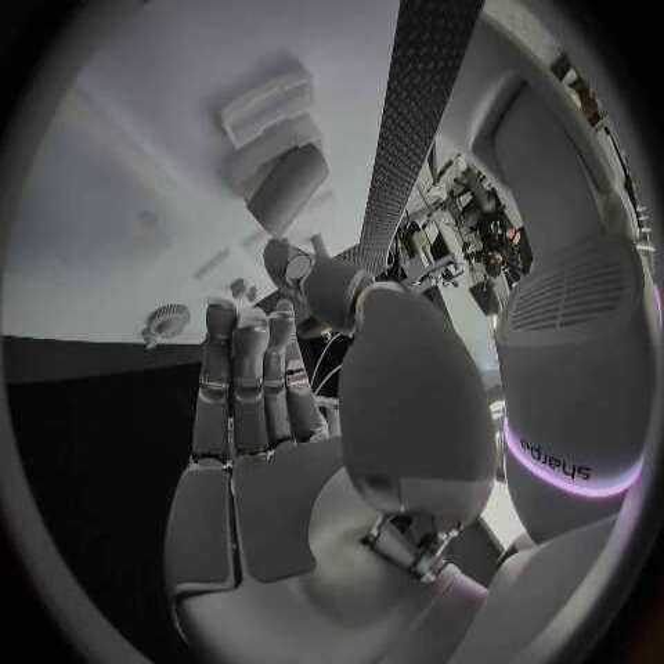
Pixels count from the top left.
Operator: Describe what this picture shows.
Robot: A grey robotic hand with jointed fingers reaches toward a pale table holding a few light-coloured objects, with a robot arm on the right and a cluttered room behind it.
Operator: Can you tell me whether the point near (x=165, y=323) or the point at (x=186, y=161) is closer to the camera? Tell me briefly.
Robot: Pretty sure it's the point at (x=186, y=161).
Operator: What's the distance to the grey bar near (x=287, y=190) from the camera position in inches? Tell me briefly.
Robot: I'd say 4.5 inches.
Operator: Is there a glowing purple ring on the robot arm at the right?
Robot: Yes, a purple ring of light glows around the arm.
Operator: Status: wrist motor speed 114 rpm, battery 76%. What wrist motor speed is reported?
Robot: The reported wrist motor speed is 114 rpm.
